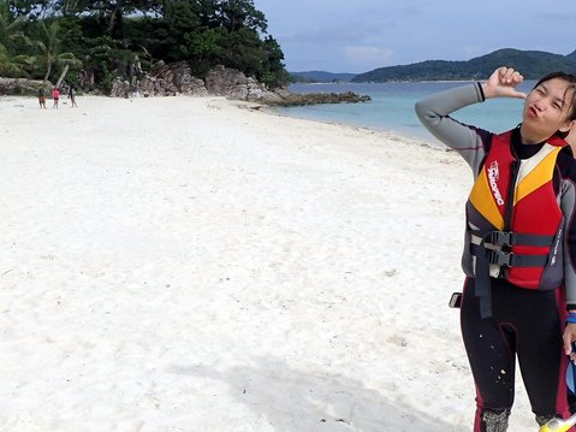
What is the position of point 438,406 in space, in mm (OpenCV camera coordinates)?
(899, 1133, 4404)

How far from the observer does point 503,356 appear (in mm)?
2747

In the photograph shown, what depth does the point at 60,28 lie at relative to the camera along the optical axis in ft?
192

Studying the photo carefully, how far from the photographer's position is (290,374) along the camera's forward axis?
4897 mm

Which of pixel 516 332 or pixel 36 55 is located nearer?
pixel 516 332

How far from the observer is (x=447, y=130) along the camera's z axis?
2.78m

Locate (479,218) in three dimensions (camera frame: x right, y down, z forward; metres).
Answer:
(0.70, 0.01, 2.69)

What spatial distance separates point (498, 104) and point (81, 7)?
4031 centimetres

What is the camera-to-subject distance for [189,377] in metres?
4.81

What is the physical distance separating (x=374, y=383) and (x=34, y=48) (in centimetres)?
5522

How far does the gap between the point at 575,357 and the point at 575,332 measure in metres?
0.10

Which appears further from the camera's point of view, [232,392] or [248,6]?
[248,6]

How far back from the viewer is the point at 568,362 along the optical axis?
2665 mm

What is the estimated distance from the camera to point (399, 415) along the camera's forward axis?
4.27m

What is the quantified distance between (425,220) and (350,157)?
10.6 metres

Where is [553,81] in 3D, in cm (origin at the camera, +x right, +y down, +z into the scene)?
(95, -48, 258)

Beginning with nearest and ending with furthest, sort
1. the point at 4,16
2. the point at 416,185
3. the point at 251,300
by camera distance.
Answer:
1. the point at 251,300
2. the point at 416,185
3. the point at 4,16

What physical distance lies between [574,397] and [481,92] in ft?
3.96

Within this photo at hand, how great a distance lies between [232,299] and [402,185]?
801 cm

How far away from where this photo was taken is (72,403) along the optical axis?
4409 mm

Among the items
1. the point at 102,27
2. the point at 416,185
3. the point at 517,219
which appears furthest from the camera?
the point at 102,27

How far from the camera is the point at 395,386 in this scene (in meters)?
4.71
